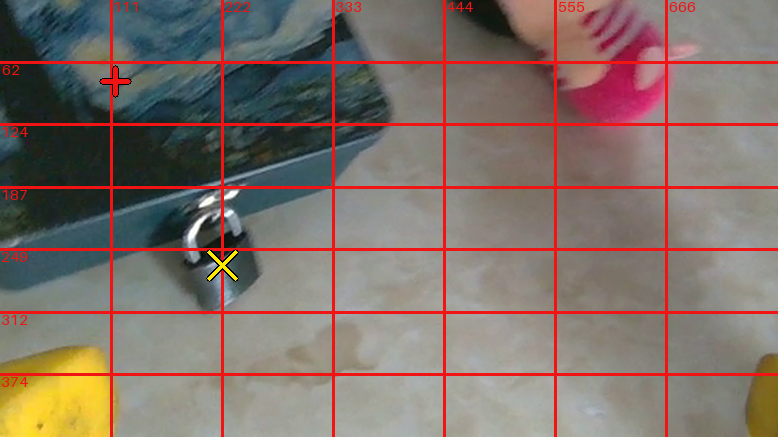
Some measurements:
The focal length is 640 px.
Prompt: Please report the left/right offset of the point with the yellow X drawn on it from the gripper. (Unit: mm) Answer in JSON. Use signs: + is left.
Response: {"left_mm": 92}

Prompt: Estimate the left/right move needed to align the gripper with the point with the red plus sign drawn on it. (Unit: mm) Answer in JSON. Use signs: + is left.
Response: {"left_mm": 122}

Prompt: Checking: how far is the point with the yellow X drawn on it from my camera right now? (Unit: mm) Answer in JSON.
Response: {"value_mm": 281}

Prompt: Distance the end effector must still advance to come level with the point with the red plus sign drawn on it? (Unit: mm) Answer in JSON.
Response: {"value_mm": 161}

